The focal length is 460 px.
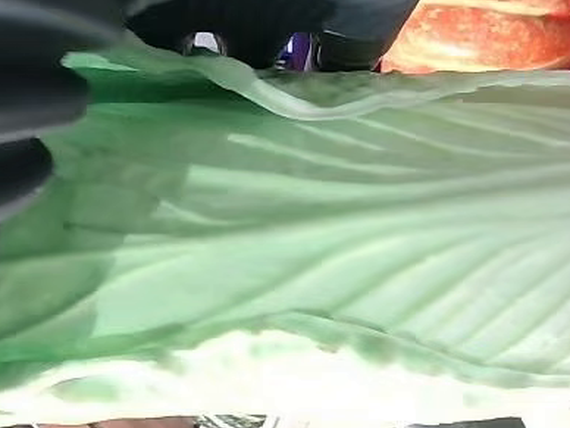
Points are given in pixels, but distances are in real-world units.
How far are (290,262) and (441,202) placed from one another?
0.033 m

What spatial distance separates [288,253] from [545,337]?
2.31 inches

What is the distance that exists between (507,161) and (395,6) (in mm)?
39

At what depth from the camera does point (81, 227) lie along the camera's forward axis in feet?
0.272

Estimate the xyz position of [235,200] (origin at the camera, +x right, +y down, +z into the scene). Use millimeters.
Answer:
(-10, -3, 93)

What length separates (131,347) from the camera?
8.3 cm

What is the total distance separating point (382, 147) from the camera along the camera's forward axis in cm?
10.4

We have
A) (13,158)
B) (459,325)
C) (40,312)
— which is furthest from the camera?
(459,325)

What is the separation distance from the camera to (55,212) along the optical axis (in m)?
0.082

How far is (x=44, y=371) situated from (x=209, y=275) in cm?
3.6

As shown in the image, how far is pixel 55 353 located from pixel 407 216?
0.074 meters

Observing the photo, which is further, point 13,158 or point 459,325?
point 459,325

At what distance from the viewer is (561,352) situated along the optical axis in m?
0.109

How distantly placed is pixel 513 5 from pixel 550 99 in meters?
0.282

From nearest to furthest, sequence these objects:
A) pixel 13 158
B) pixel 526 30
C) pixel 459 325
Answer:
pixel 13 158
pixel 459 325
pixel 526 30

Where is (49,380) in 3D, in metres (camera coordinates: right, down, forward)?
(-0.043, 0.030, 0.078)

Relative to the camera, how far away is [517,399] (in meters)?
0.107

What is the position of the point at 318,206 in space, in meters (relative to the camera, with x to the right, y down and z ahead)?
(0.006, -0.001, 0.096)

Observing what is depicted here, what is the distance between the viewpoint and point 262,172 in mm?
96

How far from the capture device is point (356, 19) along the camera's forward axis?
97 millimetres

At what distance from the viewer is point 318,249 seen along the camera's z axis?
3.74 inches

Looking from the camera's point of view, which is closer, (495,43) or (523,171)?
(523,171)

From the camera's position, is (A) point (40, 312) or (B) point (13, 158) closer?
(B) point (13, 158)
